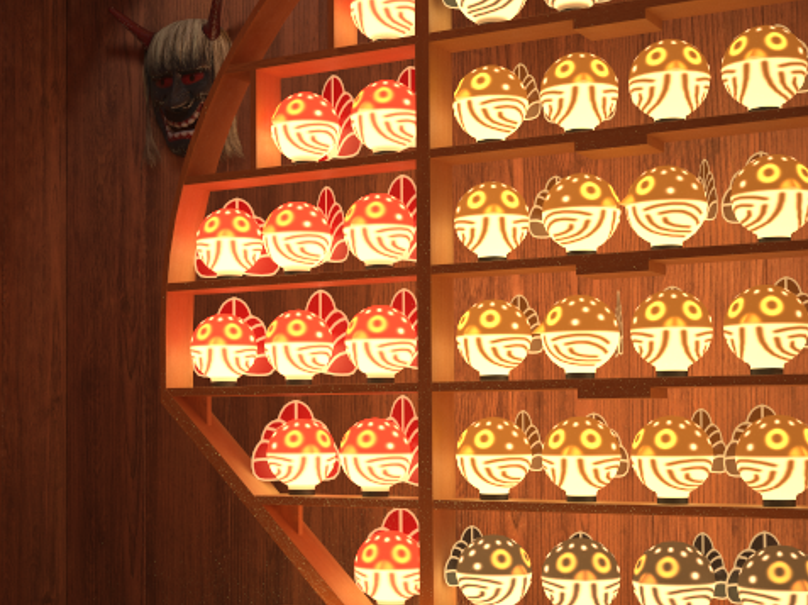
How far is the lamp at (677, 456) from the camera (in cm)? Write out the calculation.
Edge pixels: (631, 451), (723, 451)
Physical span ~ 16.2 cm
Span in pixels = 723 - 631 = 92 px
Focal length ~ 1500 px
Distance = focal length * physical span / span in pixels = 1500 * 16.2 / 92 = 264.1 cm
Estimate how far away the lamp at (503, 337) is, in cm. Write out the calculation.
Edge pixels: (455, 339), (540, 339)
Physical span ~ 16.0 cm
Span in pixels = 540 - 455 = 85 px
Distance = focal length * physical span / span in pixels = 1500 * 16.0 / 85 = 282.4 cm
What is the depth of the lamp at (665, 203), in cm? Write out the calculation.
Edge pixels: (623, 203), (718, 203)
Physical span ~ 16.7 cm
Span in pixels = 718 - 623 = 95 px
Distance = focal length * physical span / span in pixels = 1500 * 16.7 / 95 = 263.7 cm
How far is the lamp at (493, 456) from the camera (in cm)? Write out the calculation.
Edge pixels: (455, 456), (541, 456)
Physical span ~ 16.1 cm
Span in pixels = 541 - 455 = 86 px
Distance = focal length * physical span / span in pixels = 1500 * 16.1 / 86 = 280.8 cm
